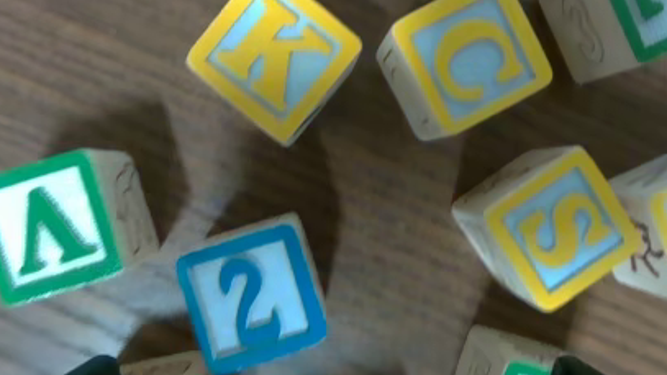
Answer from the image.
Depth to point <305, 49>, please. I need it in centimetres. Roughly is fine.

12

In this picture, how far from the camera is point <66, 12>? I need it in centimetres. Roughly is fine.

15

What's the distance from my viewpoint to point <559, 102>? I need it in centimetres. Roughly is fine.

16

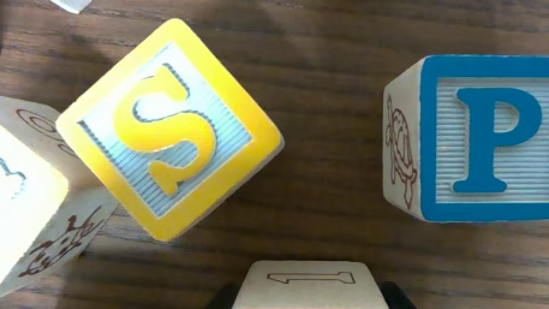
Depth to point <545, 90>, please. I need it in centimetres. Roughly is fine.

7

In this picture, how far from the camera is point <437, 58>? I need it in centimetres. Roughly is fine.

7

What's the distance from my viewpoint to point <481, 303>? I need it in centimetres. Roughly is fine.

10

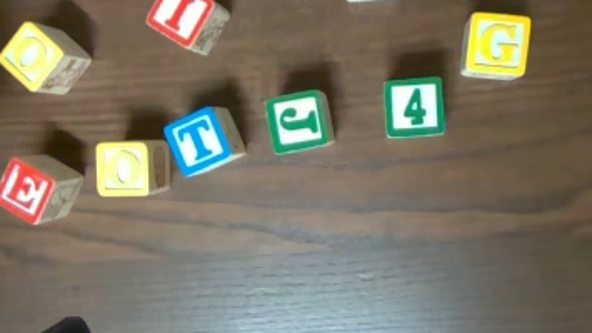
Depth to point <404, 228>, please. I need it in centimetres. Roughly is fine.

31

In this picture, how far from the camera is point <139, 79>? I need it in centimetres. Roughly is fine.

34

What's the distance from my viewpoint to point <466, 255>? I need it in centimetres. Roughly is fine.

31

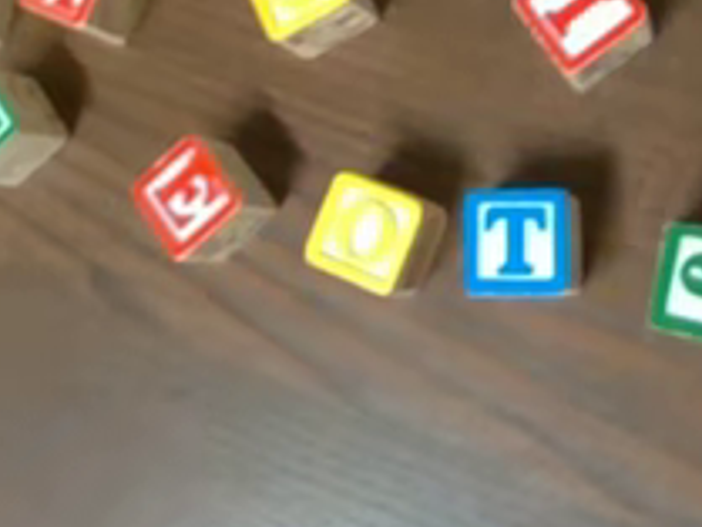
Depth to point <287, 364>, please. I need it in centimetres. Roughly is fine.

37

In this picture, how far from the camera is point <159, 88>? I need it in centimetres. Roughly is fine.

39

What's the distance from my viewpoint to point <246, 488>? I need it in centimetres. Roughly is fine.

37

